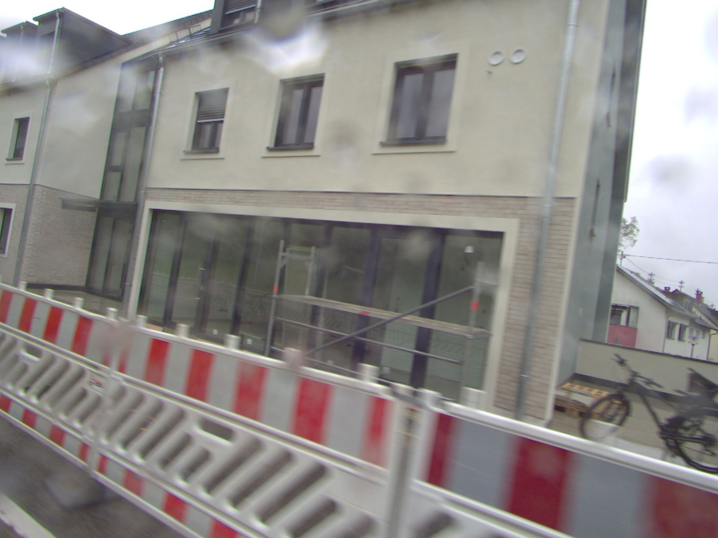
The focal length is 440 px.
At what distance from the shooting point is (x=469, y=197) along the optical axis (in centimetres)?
628

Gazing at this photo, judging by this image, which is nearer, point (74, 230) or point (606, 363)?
point (606, 363)

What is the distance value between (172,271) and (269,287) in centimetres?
399

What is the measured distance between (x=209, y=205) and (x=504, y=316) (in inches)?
250

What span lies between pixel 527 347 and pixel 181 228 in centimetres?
767

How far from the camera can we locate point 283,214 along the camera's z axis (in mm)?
8103

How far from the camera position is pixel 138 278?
33.7 ft

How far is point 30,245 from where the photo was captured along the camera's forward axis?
525 inches

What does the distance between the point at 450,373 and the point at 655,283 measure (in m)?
46.3

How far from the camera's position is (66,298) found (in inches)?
559

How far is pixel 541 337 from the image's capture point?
18.3 feet

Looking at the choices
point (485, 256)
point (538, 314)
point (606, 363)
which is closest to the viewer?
point (538, 314)

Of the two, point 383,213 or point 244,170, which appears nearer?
point 383,213

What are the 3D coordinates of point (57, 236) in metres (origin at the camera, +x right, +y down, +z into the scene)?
(-9.30, -0.95, 13.88)

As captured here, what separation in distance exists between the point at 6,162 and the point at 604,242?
19.9 m

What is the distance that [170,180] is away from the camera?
10106 mm

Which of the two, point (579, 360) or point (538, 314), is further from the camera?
point (579, 360)

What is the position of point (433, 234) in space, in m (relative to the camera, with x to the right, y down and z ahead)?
(1.12, -0.50, 6.65)

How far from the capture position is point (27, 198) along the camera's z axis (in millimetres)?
13671

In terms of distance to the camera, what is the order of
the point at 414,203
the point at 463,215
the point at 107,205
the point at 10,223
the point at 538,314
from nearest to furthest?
1. the point at 538,314
2. the point at 463,215
3. the point at 414,203
4. the point at 107,205
5. the point at 10,223

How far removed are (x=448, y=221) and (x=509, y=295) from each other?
1.34m

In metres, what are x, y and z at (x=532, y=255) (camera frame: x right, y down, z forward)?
(2.28, -0.17, 5.76)

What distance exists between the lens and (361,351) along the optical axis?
7054mm
